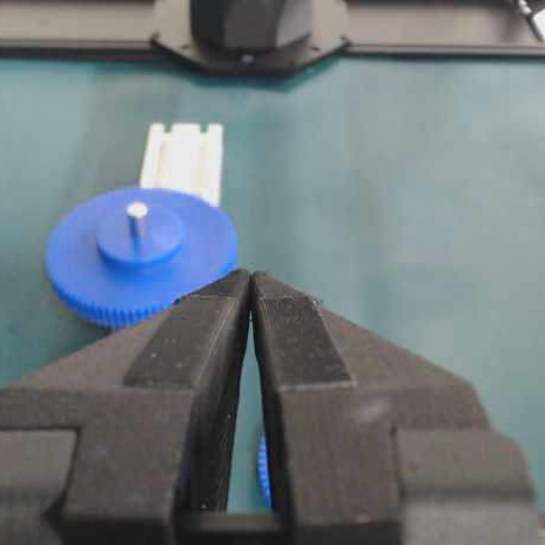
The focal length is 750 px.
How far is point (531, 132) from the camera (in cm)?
70.4
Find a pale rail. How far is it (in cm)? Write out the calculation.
Position in the image: (182, 161)
Opposite edges: (143, 160), (221, 164)
Size in the image = sqrt((221 - 143)^2 + (164 - 160)^2) = 78 px
True size: about 6.3 cm
Depth = focal length * true size / size in the image = 750 * 6.3 / 78 = 60.6 cm
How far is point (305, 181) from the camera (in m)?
0.63
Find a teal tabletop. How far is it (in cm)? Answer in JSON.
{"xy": [426, 215], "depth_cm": 59.3}
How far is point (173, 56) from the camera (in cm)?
73.1
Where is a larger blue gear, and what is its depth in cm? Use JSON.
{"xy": [140, 255], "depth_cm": 44.7}
